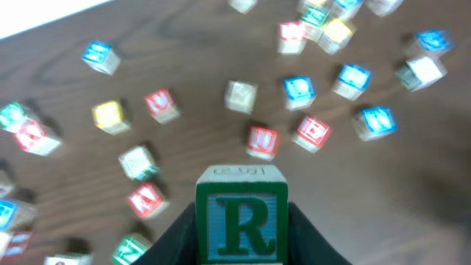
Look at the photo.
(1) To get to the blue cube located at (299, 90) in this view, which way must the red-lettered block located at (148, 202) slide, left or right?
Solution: Right
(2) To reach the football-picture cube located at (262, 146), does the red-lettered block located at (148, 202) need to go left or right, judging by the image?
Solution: Right
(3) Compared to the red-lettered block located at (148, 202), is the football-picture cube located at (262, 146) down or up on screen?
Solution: Up
